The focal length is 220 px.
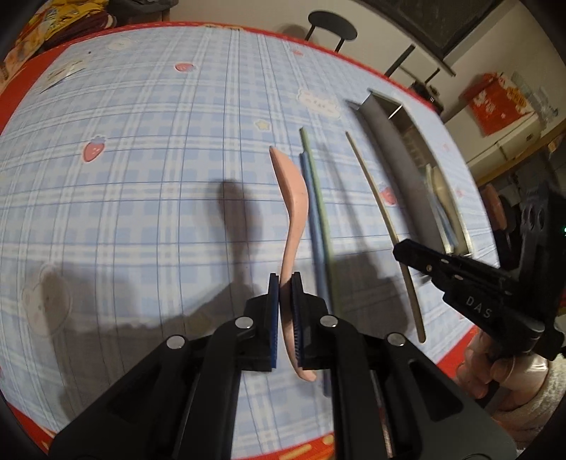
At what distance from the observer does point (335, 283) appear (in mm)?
177

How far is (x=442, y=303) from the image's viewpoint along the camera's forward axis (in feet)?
0.74

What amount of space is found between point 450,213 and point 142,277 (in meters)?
0.38

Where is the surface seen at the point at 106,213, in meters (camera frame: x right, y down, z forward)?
(-0.134, -0.010, 0.126)

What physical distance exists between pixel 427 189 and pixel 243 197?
21.4 centimetres

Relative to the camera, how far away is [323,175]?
0.21m

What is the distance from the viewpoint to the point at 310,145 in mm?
224

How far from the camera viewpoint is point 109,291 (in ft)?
0.36

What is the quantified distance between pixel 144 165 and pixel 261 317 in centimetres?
15.3

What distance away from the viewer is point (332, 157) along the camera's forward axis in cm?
23.0

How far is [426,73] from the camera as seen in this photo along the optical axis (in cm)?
105.8

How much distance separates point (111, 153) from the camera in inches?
5.51

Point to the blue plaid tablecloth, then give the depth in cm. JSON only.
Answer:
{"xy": [141, 176], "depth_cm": 14.6}

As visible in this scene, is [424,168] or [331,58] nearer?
[424,168]

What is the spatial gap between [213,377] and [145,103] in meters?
0.24

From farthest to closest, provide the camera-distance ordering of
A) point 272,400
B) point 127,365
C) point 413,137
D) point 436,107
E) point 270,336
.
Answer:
point 436,107 > point 413,137 > point 272,400 > point 127,365 > point 270,336

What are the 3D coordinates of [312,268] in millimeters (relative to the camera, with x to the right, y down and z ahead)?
(23, 33, 174)

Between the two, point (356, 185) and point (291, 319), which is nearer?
point (291, 319)
